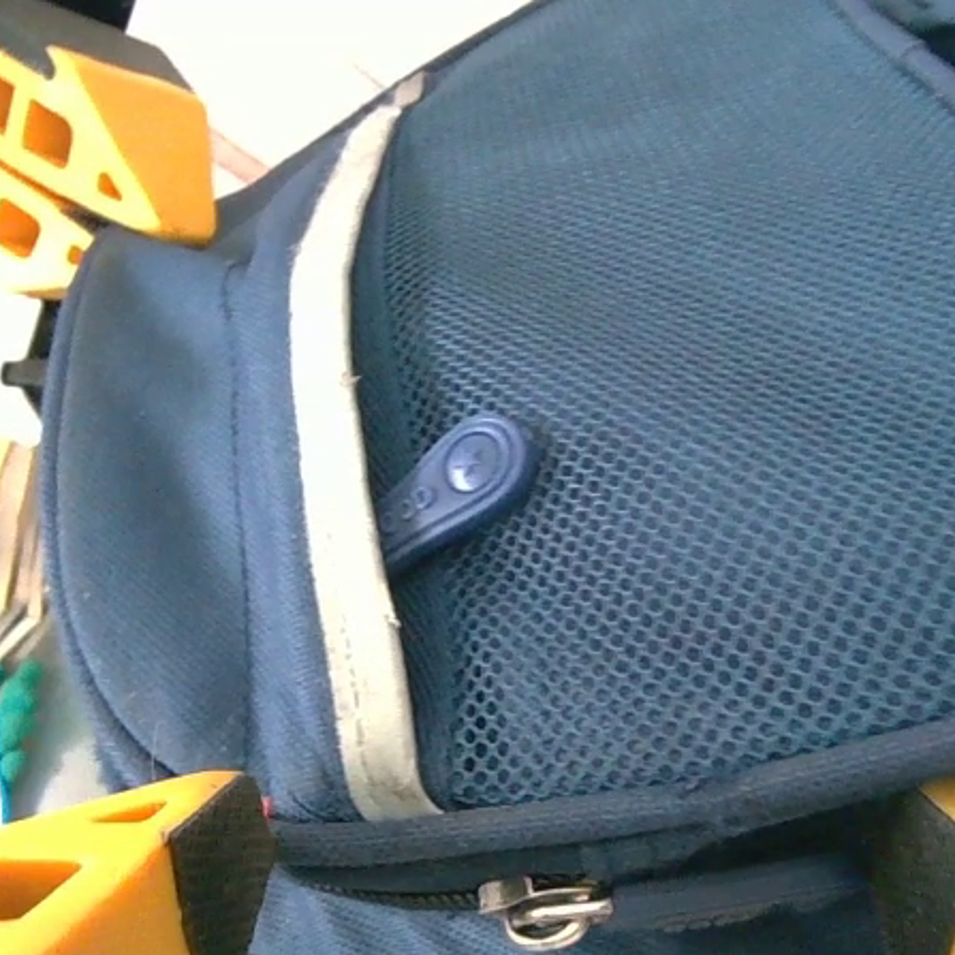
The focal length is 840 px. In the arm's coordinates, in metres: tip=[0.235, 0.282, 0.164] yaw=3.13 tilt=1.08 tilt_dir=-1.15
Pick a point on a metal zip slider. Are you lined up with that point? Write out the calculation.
Metal zip slider: at (545, 909)
Spot straight below the gripper: (567, 811)
Gap right in the picture ≈ -0.004 m
Gap up in the picture ≈ -0.010 m
Picture right, in the arm's axes = (cos(yaw), sin(yaw)) = (cos(3.13), sin(3.13)) = (-1.000, 0.012)
Picture up, in the arm's axes = (-sin(yaw), cos(yaw)) = (-0.012, -1.000)
Move = gap right × picture right + gap up × picture up = -0.004 × (-1.000, 0.012) + (-0.010) × (-0.012, -1.000) = (0.004, 0.010) m
New position = tip + move = (0.235, 0.282) + (0.004, 0.010) = (0.239, 0.292) m
Length of the move = √(0.004² + 0.010²) = 0.011 m
Lined up (within 0.02 m)? 0.011 < 0.02, so yes
